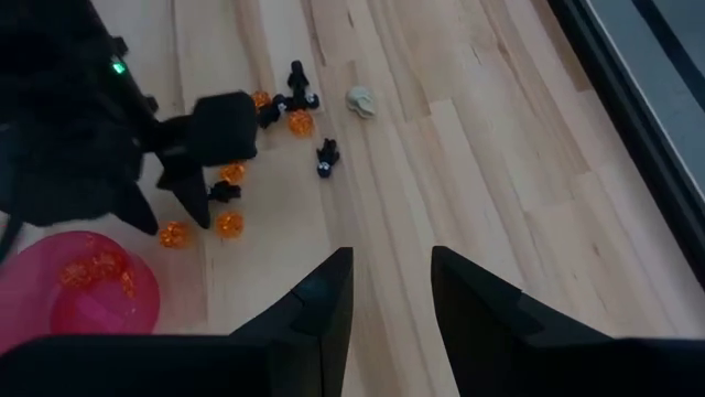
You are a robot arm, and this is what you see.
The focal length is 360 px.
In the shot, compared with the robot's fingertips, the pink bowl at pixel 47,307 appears lower.
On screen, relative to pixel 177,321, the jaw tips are higher.
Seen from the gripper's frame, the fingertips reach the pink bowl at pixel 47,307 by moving 27.0 centimetres to the left, 13.4 centimetres down and 15.4 centimetres forward.
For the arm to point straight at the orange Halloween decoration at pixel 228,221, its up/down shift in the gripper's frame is 7.2 centimetres down.
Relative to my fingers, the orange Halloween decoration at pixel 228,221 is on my left.
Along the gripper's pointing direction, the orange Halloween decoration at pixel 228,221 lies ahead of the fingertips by 19.3 centimetres.
